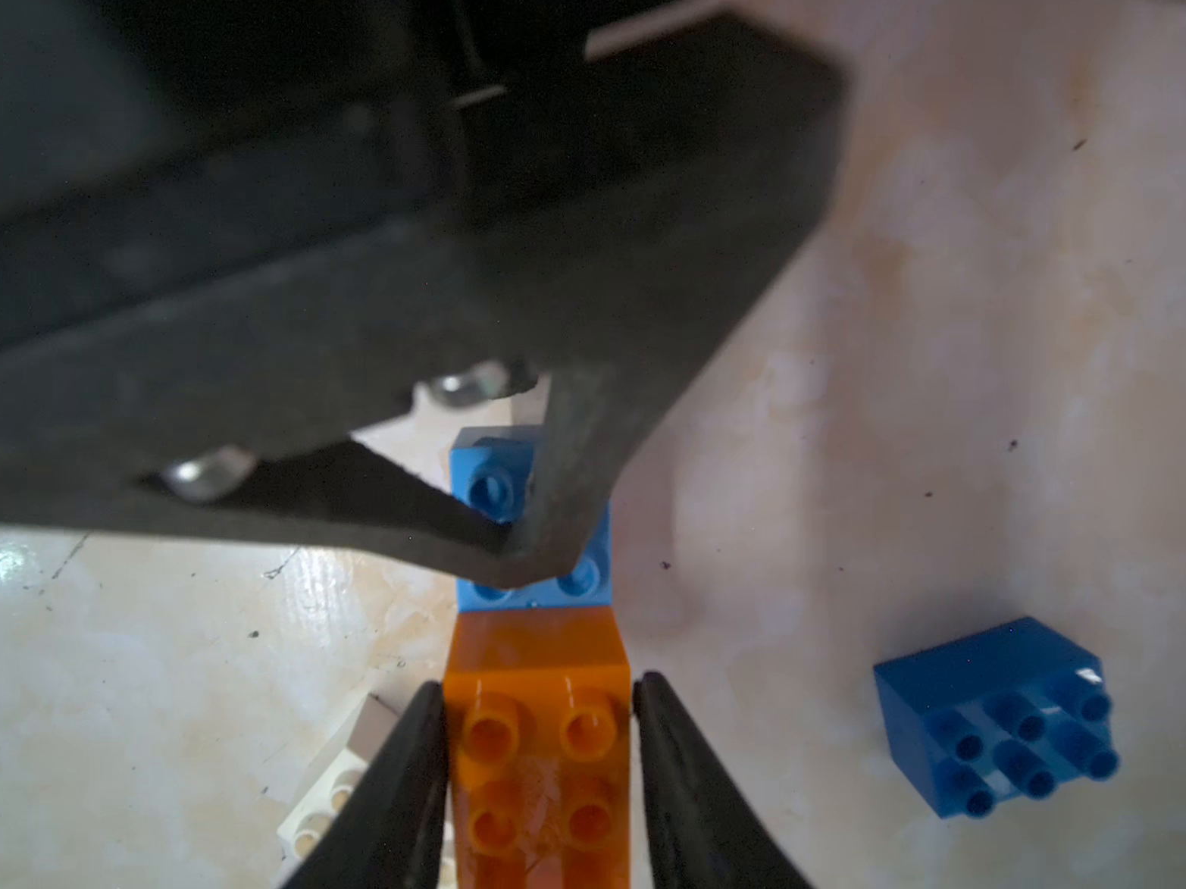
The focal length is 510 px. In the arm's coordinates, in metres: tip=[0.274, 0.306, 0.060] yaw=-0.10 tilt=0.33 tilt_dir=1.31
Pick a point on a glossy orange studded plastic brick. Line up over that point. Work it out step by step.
Glossy orange studded plastic brick: pixel (542, 776)
Going straight down, the gripper lands at: (547, 711)
Error right in the picture ≈ -0.001 m
Error up in the picture ≈ -0.006 m
Picture right, in the arm's axes = (cos(yaw), sin(yaw)) = (cos(-0.10), sin(-0.10)) = (0.995, -0.100)
Picture up, in the arm's axes = (-sin(yaw), cos(yaw)) = (0.100, 0.995)
Move = error right × picture right + error up × picture up = -0.001 × (0.995, -0.100) + (-0.006) × (0.100, 0.995) = (-0.002, -0.006) m
Goal = tip + move = (0.274, 0.306) + (-0.002, -0.006) = (0.272, 0.300) m
Distance to move = √((-0.002)² + (-0.006)²) = 0.006 m
Lined up before the move (within 0.02 m)? 0.006 < 0.02, so yes
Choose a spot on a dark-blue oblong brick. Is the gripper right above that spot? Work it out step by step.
Dark-blue oblong brick: pixel (996, 708)
Going straight down, the gripper lands at: (547, 711)
Error right in the picture ≈ 0.121 m
Error up in the picture ≈ -0.024 m
Picture right, in the arm's axes = (cos(yaw), sin(yaw)) = (cos(-0.10), sin(-0.10)) = (0.995, -0.100)
Picture up, in the arm's axes = (-sin(yaw), cos(yaw)) = (0.100, 0.995)
Move = error right × picture right + error up × picture up = 0.121 × (0.995, -0.100) + (-0.024) × (0.100, 0.995) = (0.118, -0.036) m
Goal = tip + move = (0.274, 0.306) + (0.118, -0.036) = (0.392, 0.270) m
Distance to move = √(0.118² + (-0.036)²) = 0.123 m
Lined up (within 0.02 m)? 0.123 ≥ 0.02, so no
